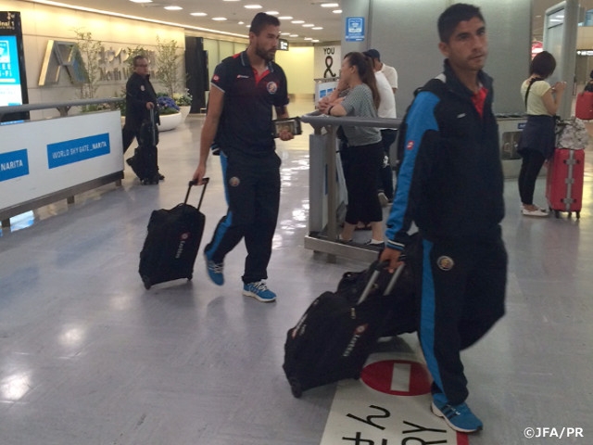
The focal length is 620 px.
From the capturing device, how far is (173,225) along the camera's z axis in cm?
376

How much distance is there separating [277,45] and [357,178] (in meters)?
1.35

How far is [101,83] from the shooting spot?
53.6 ft

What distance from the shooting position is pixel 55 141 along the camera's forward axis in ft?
20.4

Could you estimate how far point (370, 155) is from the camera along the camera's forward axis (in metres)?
4.43

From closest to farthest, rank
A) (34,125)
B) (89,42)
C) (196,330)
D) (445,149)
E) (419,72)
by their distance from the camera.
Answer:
(445,149)
(196,330)
(34,125)
(419,72)
(89,42)

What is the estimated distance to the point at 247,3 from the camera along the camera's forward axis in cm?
1442

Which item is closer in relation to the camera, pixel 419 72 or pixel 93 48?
pixel 419 72

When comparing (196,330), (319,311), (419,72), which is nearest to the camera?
(319,311)

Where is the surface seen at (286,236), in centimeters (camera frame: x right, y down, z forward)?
(-8, 12, 517)

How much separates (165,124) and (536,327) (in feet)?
40.6

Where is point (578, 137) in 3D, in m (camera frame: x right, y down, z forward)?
(2.60, -0.78, 5.68)

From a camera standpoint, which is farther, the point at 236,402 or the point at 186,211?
the point at 186,211

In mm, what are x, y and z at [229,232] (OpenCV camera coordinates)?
(-395, 57, 3621)

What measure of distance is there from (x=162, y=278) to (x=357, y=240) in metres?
1.84

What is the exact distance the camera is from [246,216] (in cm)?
349

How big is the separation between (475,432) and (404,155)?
3.55 feet

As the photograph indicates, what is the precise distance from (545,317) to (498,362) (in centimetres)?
70

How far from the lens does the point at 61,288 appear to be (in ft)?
13.0

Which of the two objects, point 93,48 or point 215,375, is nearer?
point 215,375

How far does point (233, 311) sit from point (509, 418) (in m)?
1.67

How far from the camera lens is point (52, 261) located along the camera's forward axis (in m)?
4.51

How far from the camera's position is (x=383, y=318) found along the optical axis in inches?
101
